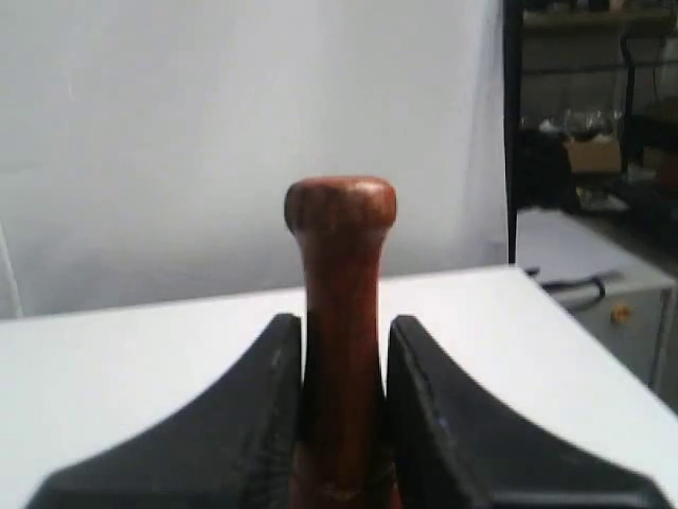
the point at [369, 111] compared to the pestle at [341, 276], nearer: pestle at [341, 276]
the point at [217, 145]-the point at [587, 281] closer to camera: point at [217, 145]
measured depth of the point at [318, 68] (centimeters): 59.4
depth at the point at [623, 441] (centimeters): 33.7
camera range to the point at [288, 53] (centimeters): 58.7
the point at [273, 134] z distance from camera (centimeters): 61.4
